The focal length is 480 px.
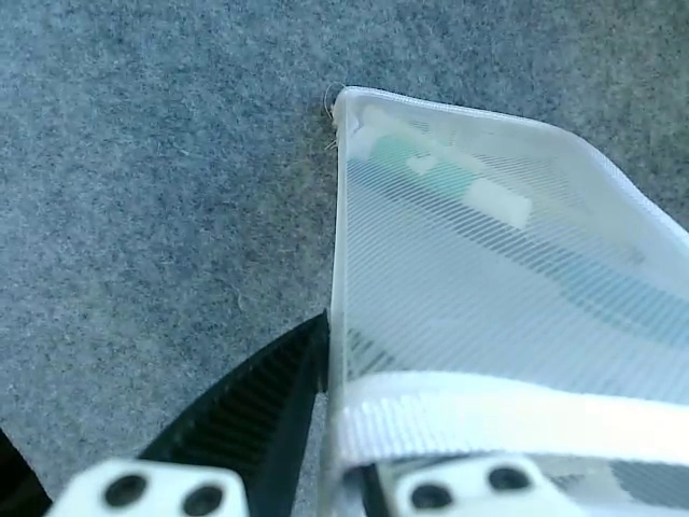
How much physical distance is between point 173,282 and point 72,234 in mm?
56

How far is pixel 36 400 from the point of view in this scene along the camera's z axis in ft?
0.85

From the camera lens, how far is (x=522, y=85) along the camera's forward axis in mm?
279

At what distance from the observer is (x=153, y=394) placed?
0.27 metres

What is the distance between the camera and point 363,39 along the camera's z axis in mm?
265

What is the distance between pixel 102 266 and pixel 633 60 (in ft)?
1.06

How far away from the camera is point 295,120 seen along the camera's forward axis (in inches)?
10.39

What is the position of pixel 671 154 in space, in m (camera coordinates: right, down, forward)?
(0.196, -0.062, 0.296)

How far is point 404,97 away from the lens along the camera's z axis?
0.27 metres

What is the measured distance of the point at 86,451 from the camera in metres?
0.27

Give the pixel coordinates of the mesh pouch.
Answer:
(484,259)

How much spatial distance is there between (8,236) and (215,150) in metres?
0.12

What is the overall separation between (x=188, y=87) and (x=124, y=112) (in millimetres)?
35

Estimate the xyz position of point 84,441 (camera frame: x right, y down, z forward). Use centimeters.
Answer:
(-14.2, 9.9, 26.5)

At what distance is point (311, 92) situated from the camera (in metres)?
0.26
